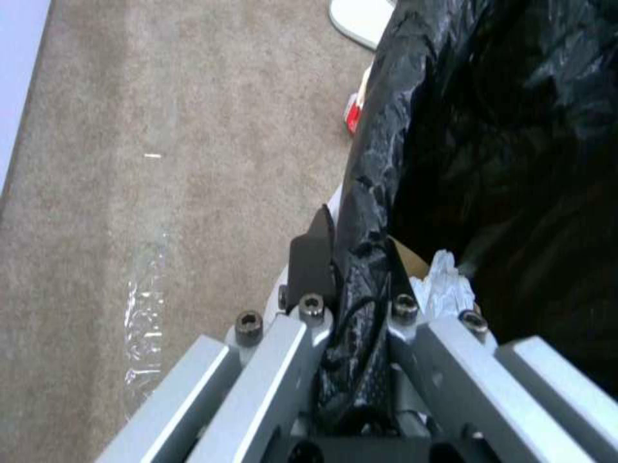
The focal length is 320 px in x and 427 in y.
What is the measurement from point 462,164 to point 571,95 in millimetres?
56

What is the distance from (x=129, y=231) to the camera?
1.559 feet

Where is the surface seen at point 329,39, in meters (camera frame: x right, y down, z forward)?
(0.048, -0.344, 0.748)

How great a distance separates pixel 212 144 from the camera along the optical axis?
56.8 cm

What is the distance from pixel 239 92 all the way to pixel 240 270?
0.970 feet

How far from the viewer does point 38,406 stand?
36.9 cm

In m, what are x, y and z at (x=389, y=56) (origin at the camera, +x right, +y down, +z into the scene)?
(0.033, -0.054, 0.128)

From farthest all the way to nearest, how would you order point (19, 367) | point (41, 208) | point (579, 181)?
1. point (41, 208)
2. point (19, 367)
3. point (579, 181)

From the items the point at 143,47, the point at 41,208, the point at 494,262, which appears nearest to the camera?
the point at 494,262

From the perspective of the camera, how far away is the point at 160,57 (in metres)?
0.632

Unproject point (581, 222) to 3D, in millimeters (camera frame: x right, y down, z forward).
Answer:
(154, -4, 176)

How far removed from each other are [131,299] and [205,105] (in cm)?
30.6

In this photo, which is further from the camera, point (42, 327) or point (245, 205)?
point (245, 205)

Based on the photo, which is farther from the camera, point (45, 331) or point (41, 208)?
point (41, 208)

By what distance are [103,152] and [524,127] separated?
58.4 cm

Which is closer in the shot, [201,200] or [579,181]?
[579,181]

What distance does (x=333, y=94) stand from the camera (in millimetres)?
675

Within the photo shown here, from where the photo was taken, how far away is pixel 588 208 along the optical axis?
172 mm

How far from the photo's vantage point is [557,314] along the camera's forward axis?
0.639 feet

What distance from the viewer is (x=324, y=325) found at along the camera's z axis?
3.96 inches

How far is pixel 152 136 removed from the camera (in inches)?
21.74

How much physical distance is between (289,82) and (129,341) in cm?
47.1

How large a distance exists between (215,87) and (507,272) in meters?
0.574
